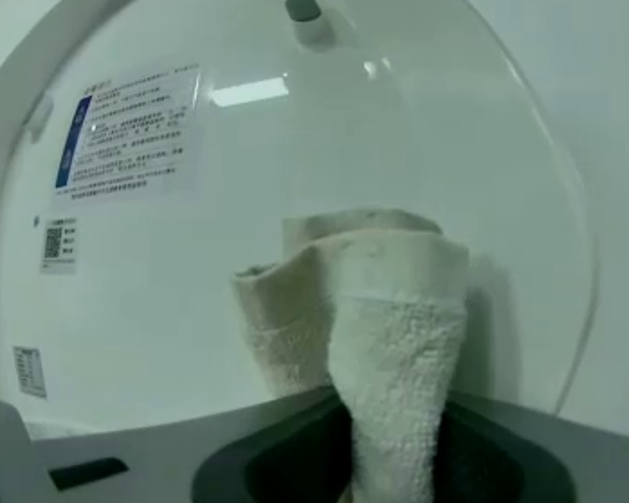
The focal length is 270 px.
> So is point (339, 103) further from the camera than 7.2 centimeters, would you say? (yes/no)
yes
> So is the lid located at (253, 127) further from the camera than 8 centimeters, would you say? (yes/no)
yes
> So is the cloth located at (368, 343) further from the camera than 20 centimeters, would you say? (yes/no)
no
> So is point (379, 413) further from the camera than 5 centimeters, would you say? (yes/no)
yes
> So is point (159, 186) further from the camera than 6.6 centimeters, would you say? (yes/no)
yes
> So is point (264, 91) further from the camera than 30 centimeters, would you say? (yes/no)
no
